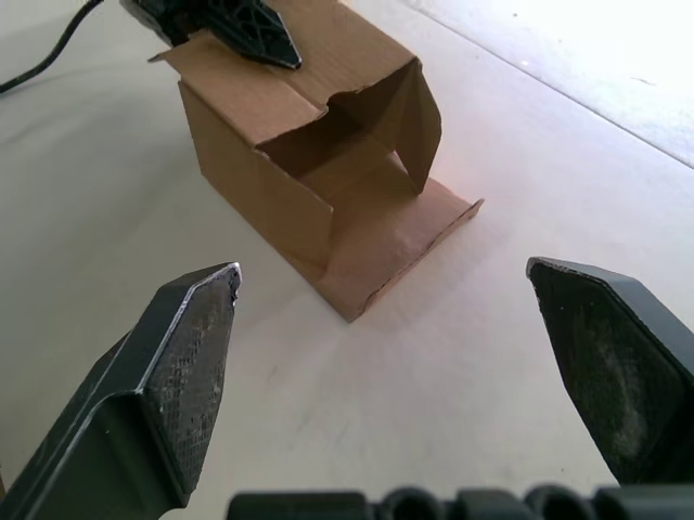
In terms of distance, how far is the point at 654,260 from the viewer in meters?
0.231

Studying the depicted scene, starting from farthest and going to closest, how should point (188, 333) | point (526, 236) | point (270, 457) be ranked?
point (526, 236)
point (270, 457)
point (188, 333)

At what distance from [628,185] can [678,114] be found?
0.092 metres

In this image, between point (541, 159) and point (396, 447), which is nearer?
point (396, 447)

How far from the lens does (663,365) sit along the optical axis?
6.1 cm

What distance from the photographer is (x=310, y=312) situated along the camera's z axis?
0.214 metres

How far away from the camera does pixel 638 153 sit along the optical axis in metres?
0.278

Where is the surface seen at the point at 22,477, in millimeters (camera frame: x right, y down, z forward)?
(-39, 26, 51)

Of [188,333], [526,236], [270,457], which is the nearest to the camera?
[188,333]

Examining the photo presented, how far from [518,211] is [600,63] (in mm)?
180

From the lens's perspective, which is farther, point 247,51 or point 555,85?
point 555,85

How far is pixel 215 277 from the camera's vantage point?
8.7 centimetres

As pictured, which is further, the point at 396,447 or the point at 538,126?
the point at 538,126

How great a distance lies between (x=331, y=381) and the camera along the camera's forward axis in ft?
0.641

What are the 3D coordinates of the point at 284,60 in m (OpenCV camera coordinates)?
(-0.029, -0.097, 0.207)

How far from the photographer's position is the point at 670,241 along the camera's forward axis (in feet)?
0.781

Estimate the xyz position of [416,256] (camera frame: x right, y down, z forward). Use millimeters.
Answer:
(39, -2, 227)

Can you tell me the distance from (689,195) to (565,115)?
9.2 centimetres

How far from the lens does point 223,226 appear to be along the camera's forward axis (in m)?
0.241

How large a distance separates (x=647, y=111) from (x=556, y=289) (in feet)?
0.964

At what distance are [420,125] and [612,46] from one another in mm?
229

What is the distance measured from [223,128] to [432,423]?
0.163m

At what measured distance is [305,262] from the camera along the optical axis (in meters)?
0.222
